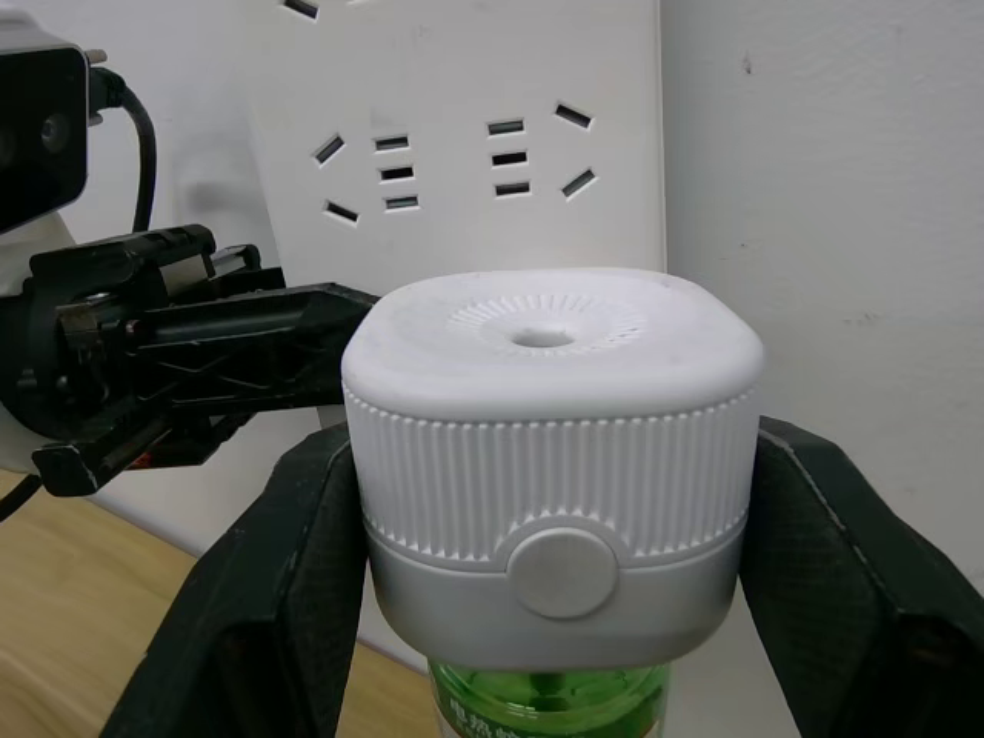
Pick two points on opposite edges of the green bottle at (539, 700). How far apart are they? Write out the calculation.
True size ≈ 3.6 cm
Edges: (435, 700), (664, 701)
Size in pixels = √((664 − 435)² + (701 − 700)²) = 229 px
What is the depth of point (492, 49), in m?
0.122
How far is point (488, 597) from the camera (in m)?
0.074
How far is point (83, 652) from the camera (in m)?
0.329
